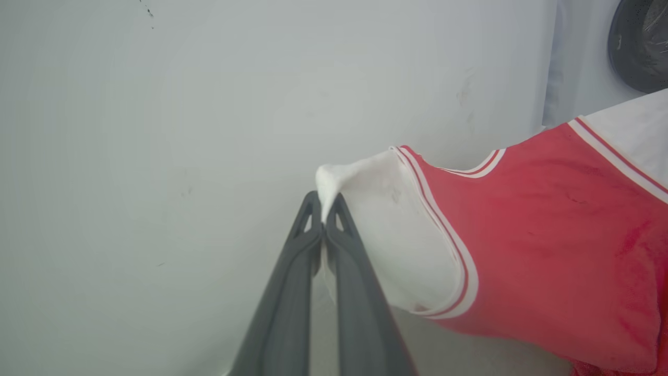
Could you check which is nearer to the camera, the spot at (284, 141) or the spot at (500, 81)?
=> The spot at (284, 141)
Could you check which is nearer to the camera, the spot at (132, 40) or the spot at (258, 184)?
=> The spot at (132, 40)
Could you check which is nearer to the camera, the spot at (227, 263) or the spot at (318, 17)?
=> The spot at (318, 17)
